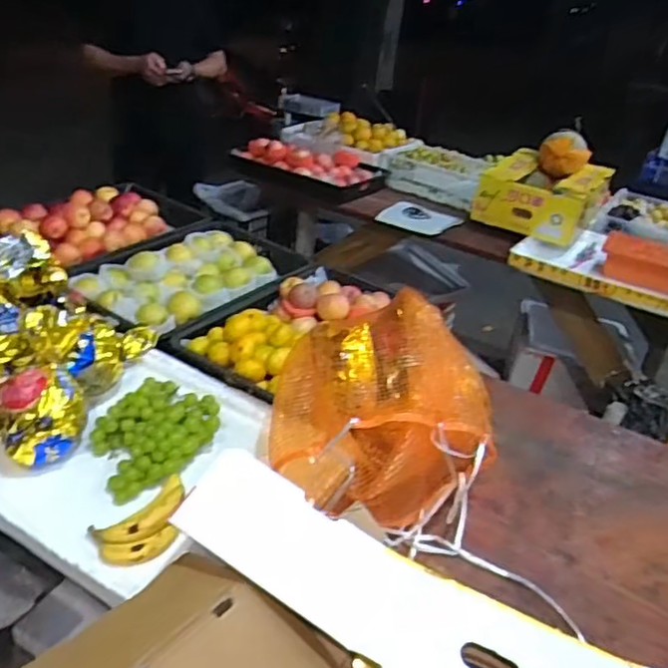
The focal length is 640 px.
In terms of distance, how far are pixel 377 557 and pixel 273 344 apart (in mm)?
572

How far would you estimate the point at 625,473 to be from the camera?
1266mm

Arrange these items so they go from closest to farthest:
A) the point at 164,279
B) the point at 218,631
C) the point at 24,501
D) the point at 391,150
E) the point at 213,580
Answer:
the point at 218,631
the point at 213,580
the point at 24,501
the point at 164,279
the point at 391,150

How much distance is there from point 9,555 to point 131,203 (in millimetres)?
1071

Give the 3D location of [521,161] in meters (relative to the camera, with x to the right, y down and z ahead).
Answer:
(0.663, -0.610, 2.247)

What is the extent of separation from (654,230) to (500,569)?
1.71 metres

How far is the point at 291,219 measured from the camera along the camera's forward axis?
109.40 inches

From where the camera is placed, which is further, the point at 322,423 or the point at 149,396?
the point at 149,396

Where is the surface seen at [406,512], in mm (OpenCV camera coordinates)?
(115, 285, 1014)

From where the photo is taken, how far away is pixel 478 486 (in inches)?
44.60

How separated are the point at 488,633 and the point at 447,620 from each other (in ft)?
0.17

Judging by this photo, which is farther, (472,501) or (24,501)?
(472,501)

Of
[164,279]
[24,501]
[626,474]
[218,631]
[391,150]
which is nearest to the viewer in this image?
[218,631]

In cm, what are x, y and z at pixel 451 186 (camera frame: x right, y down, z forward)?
(45.4, -56.9, 246.7)

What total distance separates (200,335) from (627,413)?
1358 mm

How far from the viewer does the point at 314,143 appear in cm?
255.2

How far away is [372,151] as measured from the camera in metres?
2.66

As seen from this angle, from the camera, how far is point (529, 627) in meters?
0.80

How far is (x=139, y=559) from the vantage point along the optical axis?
886 millimetres

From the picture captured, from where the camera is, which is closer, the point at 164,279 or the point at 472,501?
the point at 472,501

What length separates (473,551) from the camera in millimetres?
1029

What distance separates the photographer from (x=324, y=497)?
1.01m

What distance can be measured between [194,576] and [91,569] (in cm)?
16.2
